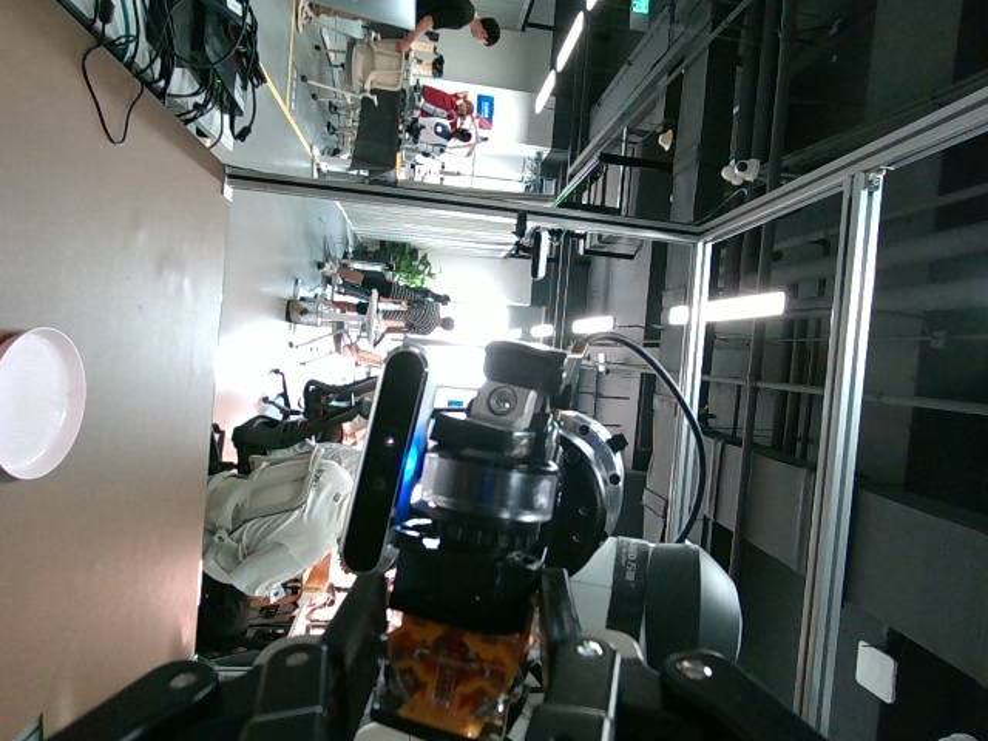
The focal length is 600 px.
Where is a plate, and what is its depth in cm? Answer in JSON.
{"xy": [42, 377], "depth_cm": 75.4}
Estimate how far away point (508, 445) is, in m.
0.15
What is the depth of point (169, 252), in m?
1.12
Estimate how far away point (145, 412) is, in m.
1.08
